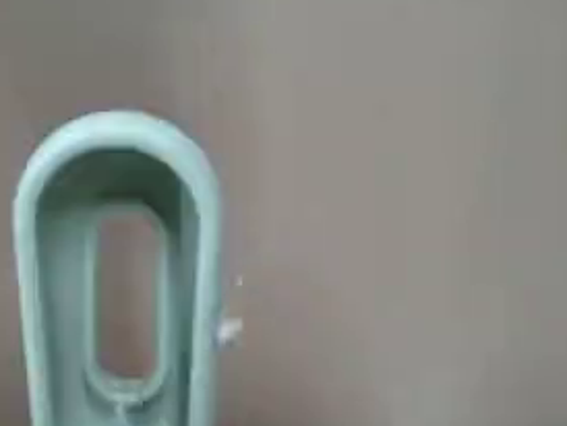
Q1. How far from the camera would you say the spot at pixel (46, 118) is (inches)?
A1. 10.9 in

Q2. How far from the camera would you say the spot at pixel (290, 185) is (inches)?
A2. 11.3 in

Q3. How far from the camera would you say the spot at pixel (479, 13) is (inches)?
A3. 11.5 in

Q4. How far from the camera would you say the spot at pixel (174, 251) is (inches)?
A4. 5.1 in

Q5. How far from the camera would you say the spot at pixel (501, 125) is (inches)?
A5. 11.6 in

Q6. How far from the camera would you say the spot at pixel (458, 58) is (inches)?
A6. 11.5 in

